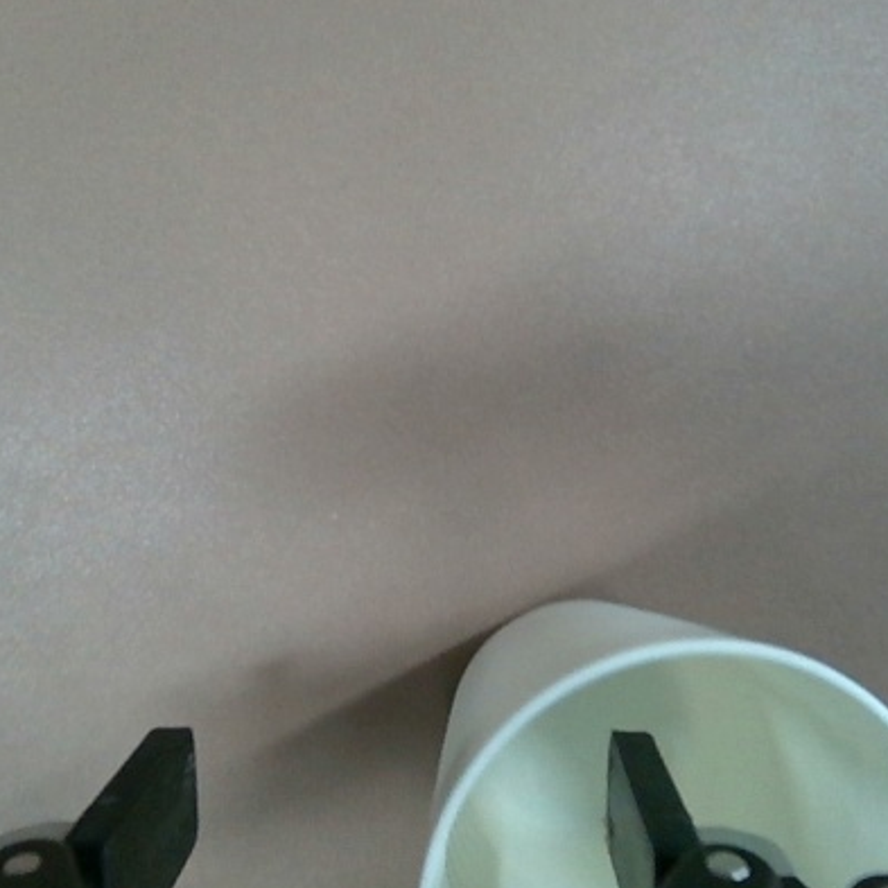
Q1. Distance the end effector must still advance to draw even with the cup @ [516, 814]? In mm, please. No need to be exact. Digits only.
A1. 33

Q2. Is it a move to the right to line the TCP up with the cup @ [516, 814]? (yes/no)
A2. Yes.

Q3. Which vertical adjustment, up or down in the camera picture, aims the jaws straight at the cup @ [516, 814]?
A3. down

